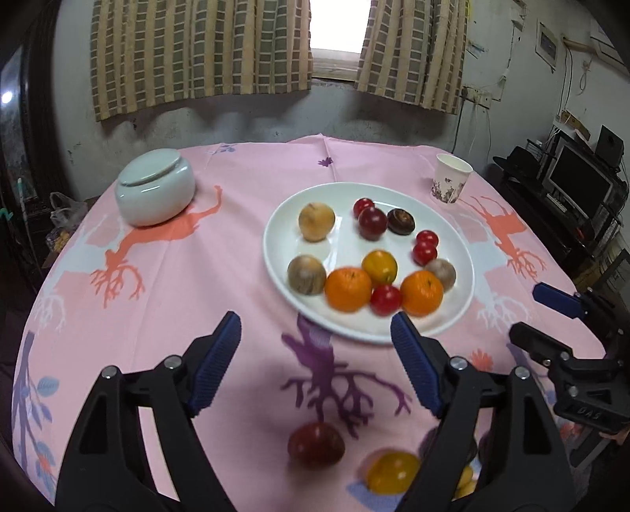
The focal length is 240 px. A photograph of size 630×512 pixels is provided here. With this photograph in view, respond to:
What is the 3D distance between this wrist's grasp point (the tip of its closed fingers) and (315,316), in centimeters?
6.5

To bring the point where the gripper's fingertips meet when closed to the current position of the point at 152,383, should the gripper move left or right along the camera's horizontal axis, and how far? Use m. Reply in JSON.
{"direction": "left", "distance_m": 0.052}

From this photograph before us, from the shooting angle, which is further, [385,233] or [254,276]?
[385,233]

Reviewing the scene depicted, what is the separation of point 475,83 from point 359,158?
956 millimetres

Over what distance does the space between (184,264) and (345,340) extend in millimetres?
199

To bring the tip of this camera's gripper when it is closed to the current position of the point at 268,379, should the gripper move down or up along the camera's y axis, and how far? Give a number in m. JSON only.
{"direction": "down", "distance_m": 0.073}

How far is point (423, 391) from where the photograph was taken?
2.76 inches

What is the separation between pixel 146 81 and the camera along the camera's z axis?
571 millimetres

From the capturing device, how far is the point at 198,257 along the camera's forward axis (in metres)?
0.262

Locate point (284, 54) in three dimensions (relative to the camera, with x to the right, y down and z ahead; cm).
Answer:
(-10.0, -64.1, 60.0)

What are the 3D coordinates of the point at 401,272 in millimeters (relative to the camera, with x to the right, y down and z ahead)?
(104, 27, 276)

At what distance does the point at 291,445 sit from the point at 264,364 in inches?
3.04

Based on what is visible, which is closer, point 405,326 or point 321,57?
point 405,326

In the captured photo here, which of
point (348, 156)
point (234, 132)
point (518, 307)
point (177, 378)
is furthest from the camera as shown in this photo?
point (234, 132)

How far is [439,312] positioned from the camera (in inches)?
8.84

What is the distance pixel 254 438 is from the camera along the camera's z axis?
143mm

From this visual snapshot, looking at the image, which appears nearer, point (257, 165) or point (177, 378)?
point (177, 378)

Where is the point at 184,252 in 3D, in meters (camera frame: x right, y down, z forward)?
(-0.162, 0.003, 0.269)

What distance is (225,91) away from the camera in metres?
0.667

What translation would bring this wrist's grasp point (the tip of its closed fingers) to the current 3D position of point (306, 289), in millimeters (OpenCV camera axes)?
(-8, 2, 94)

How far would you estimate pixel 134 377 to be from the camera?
0.205 feet

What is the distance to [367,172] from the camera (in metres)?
0.433

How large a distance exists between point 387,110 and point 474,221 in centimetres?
75.0

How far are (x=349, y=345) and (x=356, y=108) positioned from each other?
0.947 meters

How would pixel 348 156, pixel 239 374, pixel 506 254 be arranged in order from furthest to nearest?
pixel 348 156, pixel 506 254, pixel 239 374

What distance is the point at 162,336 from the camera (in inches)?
7.52

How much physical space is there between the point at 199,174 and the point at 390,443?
1.557ft
